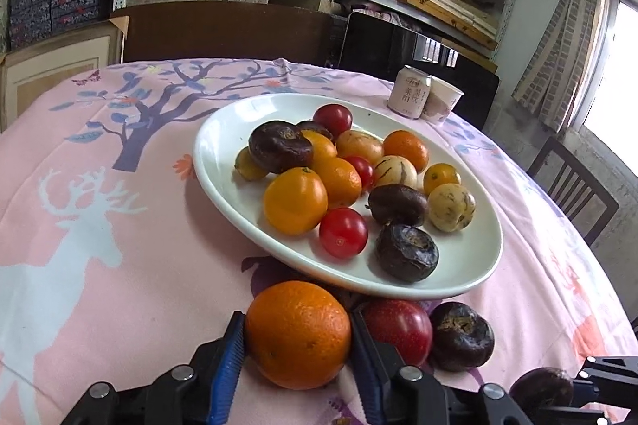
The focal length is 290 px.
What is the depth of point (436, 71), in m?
1.037
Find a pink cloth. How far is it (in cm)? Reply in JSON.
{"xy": [102, 267], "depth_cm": 13.5}
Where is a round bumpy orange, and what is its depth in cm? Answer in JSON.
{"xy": [298, 329], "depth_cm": 9.7}
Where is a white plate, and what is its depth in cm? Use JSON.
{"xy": [471, 252], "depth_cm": 19.1}
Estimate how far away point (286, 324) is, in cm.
9.9
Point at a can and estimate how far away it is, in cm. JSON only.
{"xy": [411, 89], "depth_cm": 40.6}
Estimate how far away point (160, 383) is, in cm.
7.0
